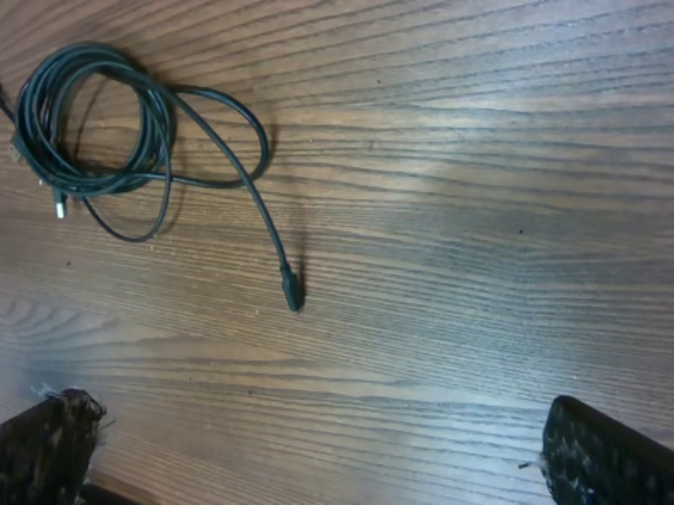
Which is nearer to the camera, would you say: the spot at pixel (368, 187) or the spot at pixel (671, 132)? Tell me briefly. That's the spot at pixel (671, 132).
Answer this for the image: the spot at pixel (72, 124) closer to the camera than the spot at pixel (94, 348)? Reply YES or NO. YES
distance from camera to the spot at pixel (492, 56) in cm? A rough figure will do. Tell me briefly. It's 21 cm away.
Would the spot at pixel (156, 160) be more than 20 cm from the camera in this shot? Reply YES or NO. YES
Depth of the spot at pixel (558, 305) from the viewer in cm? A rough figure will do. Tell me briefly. I'd estimate 23 cm.
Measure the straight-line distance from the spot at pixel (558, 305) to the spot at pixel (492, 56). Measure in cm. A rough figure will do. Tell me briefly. About 13 cm.
